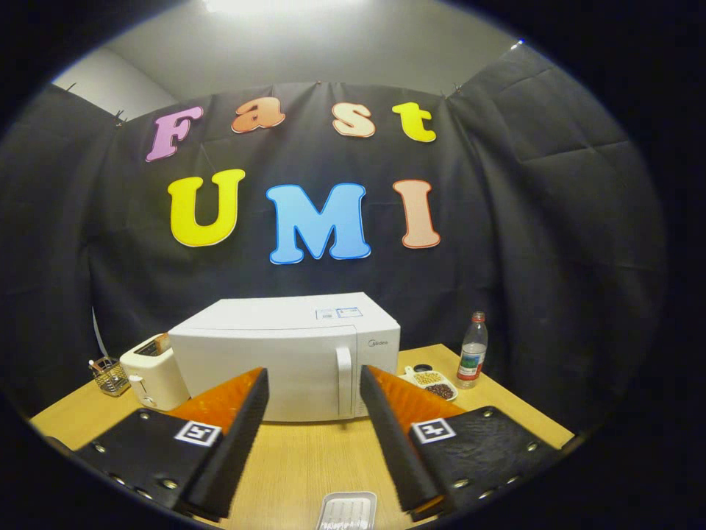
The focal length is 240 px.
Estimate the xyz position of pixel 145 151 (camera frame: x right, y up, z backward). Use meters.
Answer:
(-0.901, 0.623, -0.657)

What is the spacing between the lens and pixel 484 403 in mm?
388

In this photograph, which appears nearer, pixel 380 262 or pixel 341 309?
pixel 341 309

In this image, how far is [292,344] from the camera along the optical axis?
1.133 ft

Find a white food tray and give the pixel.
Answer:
(347,509)

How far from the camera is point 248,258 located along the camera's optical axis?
2.516 ft

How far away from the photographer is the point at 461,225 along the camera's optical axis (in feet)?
2.86

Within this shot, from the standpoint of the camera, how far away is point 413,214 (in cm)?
86.5

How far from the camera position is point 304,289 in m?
0.80

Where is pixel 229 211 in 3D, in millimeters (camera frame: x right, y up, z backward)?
(-427, 223, -752)

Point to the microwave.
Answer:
(281,353)

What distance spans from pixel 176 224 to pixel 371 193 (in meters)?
0.74

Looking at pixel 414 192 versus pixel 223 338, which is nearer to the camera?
pixel 223 338

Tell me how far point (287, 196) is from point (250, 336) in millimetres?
610

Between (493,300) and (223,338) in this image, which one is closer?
(223,338)

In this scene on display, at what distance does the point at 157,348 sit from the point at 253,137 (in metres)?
0.90

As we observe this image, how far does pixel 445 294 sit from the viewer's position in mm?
862

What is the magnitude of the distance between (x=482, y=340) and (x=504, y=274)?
0.43 metres

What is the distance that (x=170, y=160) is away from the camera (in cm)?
69.7

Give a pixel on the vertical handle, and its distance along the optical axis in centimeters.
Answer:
(344, 383), 35.7 centimeters

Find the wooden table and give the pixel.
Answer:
(310, 456)
